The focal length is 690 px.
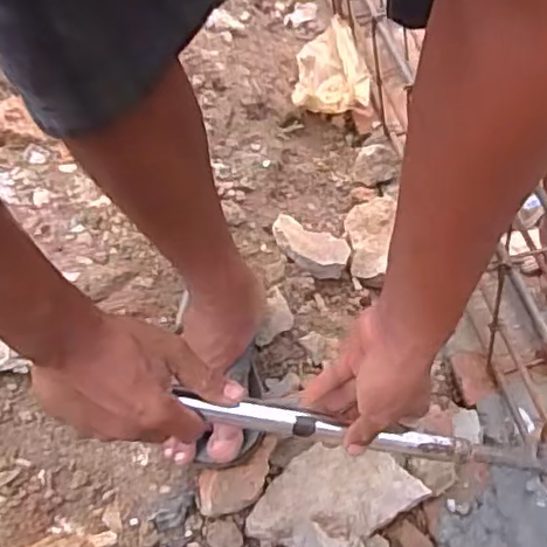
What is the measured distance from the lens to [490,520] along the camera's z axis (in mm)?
672

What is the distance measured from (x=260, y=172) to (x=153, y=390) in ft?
1.690

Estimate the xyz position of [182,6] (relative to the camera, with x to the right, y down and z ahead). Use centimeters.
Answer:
(-5.9, -18.6, 54.3)

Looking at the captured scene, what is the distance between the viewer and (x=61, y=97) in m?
0.496

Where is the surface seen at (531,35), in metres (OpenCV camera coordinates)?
(0.116, -0.105, 0.312)

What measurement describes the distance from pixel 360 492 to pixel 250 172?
469 millimetres

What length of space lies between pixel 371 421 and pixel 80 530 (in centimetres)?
32.0

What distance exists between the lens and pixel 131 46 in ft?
1.667

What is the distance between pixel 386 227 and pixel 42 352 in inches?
21.58

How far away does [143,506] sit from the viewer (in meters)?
0.680

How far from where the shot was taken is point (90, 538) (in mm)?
649

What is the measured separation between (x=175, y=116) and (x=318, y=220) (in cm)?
43.5

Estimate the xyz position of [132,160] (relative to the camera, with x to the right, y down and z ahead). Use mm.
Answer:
(-107, -86, 599)

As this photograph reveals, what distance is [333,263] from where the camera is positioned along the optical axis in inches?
35.23

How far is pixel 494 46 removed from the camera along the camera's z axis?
326mm

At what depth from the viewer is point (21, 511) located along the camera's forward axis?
0.655 metres

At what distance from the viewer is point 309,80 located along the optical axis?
1163mm

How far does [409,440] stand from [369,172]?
0.554 m
